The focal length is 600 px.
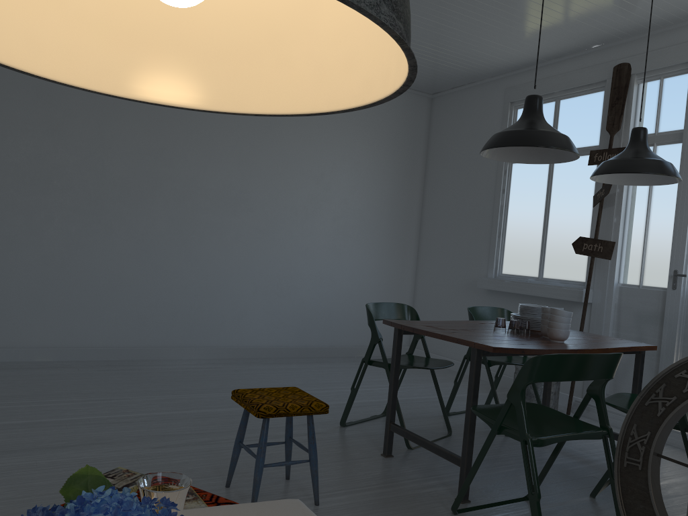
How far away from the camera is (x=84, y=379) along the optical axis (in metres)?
5.44

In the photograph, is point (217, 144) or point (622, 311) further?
point (217, 144)

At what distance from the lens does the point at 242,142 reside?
6987 millimetres

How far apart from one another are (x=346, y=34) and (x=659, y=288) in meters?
5.34

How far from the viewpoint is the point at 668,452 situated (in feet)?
15.7

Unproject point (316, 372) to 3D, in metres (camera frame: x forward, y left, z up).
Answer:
(6.69, 0.31, -1.17)

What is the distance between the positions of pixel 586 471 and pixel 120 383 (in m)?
3.97

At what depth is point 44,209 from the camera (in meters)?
5.99

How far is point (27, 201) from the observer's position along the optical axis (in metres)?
5.91

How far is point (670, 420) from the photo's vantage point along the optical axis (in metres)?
2.70

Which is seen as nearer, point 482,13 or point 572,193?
point 482,13

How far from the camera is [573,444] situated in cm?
477

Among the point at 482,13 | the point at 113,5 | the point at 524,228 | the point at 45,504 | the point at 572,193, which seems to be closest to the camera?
the point at 113,5

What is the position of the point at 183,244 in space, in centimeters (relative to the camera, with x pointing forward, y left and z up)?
(672, 181, 27)

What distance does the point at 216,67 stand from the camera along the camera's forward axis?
1.01 meters

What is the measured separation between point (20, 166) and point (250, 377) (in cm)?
309

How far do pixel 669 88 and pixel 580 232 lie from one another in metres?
1.56

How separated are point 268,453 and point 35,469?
1372mm

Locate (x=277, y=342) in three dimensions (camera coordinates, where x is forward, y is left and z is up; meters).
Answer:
(7.40, 0.82, -0.91)

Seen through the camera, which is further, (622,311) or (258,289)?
(258,289)

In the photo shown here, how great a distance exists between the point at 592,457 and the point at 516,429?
1943mm

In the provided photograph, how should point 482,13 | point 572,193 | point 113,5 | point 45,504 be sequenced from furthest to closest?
point 572,193 > point 482,13 > point 45,504 > point 113,5

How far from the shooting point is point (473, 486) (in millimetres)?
3677
